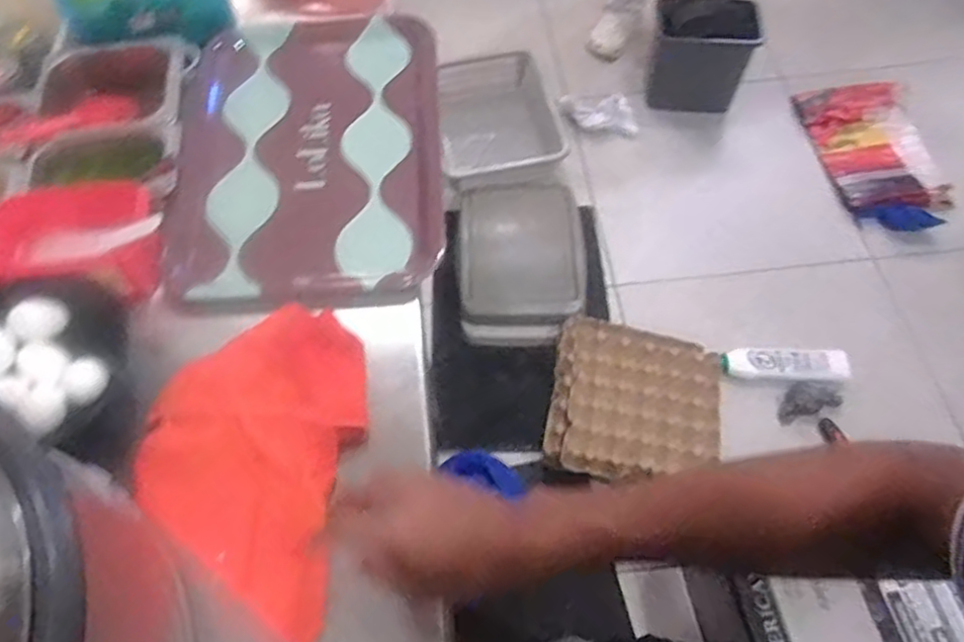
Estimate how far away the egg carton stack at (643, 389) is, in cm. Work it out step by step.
Edges: (550, 399), (721, 398)
Actual size ≈ 32.9 cm
Size in the image = √((721 − 550)² + (399 − 398)²) = 171 px
Focal length ≈ 710 px
Depth = focal length × actual size ÷ size in the image = 710 × 32.9 ÷ 171 = 136.6 cm
